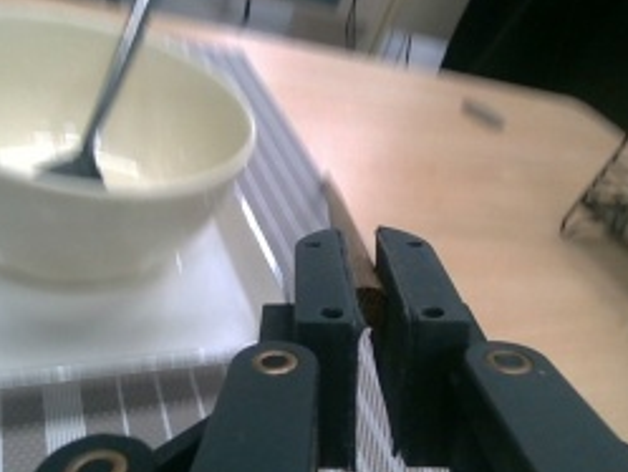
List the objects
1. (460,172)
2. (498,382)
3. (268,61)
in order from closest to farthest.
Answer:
(498,382), (460,172), (268,61)

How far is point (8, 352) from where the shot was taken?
17.3 cm

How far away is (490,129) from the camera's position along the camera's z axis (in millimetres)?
521

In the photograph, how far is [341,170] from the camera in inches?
13.90

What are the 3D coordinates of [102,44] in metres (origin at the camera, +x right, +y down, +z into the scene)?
(-0.091, -0.082, 0.233)

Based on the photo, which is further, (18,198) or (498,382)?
(18,198)

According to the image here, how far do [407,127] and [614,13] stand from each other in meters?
1.346

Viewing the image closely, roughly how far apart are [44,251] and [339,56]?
41.1 centimetres

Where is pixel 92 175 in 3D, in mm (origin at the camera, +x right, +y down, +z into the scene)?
(-84, -23, 205)

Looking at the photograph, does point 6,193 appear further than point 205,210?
No

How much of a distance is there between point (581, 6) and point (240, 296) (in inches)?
63.17

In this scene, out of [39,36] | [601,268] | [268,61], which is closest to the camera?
[39,36]

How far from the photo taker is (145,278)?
21.7 centimetres

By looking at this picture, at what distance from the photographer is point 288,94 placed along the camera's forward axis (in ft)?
1.361

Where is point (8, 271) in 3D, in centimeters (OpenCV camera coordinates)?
(-10.9, 1.3, 19.3)

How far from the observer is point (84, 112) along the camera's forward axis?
9.47 inches

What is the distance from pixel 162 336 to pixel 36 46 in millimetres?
128

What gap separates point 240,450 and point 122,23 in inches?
16.14

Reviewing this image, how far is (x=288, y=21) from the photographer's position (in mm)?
2266

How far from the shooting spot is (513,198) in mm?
419

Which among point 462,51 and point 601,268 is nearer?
point 601,268

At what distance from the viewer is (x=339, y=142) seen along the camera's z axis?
384 mm

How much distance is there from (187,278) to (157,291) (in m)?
0.016
